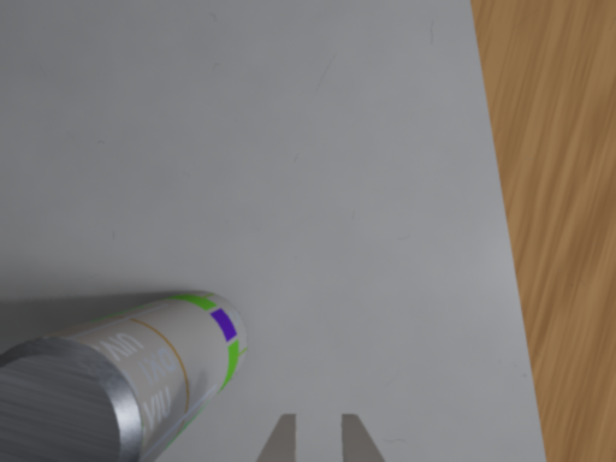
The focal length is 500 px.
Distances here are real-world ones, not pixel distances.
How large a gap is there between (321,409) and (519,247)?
0.131 m

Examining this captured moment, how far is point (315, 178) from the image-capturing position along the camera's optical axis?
26.5 centimetres

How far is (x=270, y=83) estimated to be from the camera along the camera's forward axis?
0.879ft

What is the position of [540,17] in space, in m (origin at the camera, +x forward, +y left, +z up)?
(0.254, -0.118, 0.108)

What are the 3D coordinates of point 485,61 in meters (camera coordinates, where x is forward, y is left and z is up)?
(0.257, -0.091, 0.087)

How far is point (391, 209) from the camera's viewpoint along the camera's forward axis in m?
0.260

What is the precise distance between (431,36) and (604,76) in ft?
0.288

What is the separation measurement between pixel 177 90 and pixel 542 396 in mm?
248

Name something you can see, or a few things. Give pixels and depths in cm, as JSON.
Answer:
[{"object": "can", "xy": [118, 381], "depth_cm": 13.8}]

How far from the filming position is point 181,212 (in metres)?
0.273

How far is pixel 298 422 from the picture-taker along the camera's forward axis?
26.4cm

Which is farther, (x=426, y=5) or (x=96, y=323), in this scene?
(x=426, y=5)

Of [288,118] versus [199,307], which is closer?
[199,307]

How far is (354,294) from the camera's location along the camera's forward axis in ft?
0.858

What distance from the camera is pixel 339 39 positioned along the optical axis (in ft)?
0.866

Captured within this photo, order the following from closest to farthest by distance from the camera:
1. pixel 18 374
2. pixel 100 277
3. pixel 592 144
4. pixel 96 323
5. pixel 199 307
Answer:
pixel 18 374
pixel 96 323
pixel 199 307
pixel 592 144
pixel 100 277

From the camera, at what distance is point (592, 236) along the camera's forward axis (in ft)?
0.821

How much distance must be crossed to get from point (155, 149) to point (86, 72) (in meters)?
0.060
